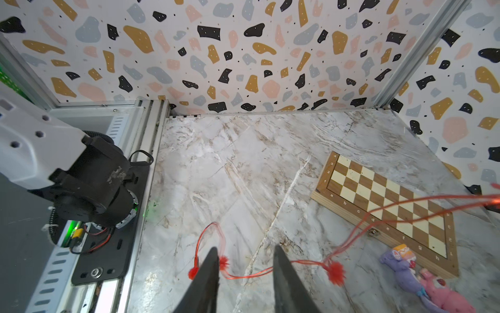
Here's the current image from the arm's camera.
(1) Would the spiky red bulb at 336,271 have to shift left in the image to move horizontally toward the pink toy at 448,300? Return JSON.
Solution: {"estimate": "no"}
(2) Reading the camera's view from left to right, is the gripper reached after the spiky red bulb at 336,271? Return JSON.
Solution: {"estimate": "no"}
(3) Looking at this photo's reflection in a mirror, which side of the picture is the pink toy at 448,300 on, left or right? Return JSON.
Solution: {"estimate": "left"}
